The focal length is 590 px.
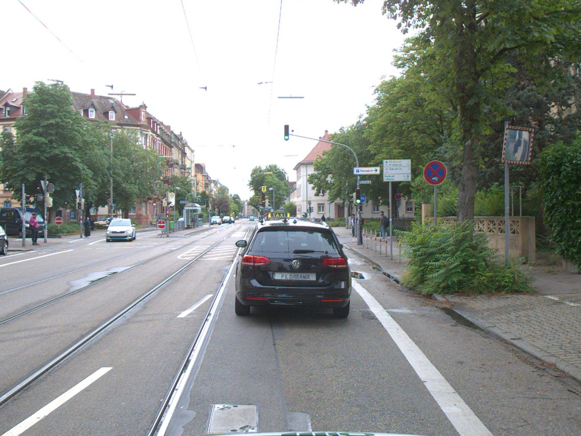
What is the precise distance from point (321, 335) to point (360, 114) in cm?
4610

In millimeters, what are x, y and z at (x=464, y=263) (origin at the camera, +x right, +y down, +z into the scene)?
(3704, 917, 12439)

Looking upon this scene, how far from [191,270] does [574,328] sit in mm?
10899

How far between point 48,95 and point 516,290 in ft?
166

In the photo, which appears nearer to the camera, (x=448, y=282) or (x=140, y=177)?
(x=448, y=282)

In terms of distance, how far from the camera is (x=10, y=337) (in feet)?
24.6

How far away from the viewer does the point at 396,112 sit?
135 feet

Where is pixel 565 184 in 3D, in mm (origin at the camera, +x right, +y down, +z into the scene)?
(6731, -787, 14285)

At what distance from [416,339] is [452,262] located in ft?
16.0

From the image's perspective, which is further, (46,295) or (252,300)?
(46,295)

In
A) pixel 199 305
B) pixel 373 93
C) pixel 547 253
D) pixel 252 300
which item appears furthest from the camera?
pixel 373 93

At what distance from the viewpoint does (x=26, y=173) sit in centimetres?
5161

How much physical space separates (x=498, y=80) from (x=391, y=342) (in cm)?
1018

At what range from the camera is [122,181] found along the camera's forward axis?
69.6m

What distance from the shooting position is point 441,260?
12.2 meters

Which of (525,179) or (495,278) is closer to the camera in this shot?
(495,278)

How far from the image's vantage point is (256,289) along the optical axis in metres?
8.10

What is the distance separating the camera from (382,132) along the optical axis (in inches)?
1618

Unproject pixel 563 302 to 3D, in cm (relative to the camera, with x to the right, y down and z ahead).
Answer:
(488, 144, 1044)

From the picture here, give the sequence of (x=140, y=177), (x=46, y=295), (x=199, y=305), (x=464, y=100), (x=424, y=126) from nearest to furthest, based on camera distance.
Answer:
1. (x=199, y=305)
2. (x=46, y=295)
3. (x=464, y=100)
4. (x=424, y=126)
5. (x=140, y=177)

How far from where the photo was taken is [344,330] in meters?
8.11

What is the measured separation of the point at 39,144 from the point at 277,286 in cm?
4840

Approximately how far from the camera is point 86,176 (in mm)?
54645
